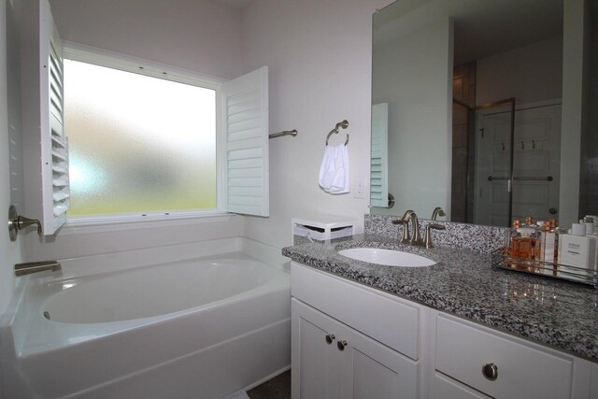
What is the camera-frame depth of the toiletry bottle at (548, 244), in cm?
96.7
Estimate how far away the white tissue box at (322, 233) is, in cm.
174.1
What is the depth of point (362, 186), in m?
1.771
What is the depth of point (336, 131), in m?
1.855
